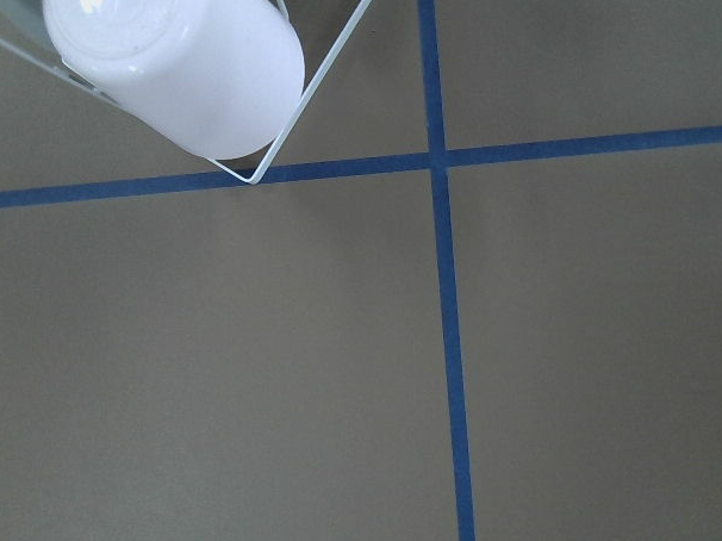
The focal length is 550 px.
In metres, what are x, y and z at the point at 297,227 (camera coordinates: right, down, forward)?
(-0.039, -0.026, 0.337)

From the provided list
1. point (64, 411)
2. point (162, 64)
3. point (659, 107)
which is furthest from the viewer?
point (64, 411)

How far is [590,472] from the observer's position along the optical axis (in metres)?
0.336

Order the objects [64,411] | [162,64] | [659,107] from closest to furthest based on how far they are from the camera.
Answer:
[162,64] → [659,107] → [64,411]

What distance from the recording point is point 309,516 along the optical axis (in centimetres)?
34.6

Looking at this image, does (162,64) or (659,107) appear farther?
(659,107)

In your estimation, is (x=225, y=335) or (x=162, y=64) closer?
(x=162, y=64)

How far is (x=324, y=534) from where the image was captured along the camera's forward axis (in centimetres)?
34.6

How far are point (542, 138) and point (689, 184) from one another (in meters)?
0.090

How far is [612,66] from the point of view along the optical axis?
323 millimetres

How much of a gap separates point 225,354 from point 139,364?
5.4 cm

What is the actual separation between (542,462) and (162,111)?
0.287 meters

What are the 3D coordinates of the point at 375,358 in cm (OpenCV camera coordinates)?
(0.9, 5.4, 33.9)

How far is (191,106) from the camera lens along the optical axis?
20.2 centimetres

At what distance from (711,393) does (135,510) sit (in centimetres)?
36.3

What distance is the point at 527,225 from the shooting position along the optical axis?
0.330m

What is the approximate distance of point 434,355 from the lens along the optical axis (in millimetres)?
337

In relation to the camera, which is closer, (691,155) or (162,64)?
(162,64)

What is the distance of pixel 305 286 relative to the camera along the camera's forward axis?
0.339 m

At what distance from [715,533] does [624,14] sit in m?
0.317

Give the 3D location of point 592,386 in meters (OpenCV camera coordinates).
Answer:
(0.140, 0.070, 0.333)

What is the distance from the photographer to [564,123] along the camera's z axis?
1.069 ft

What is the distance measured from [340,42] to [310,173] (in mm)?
79
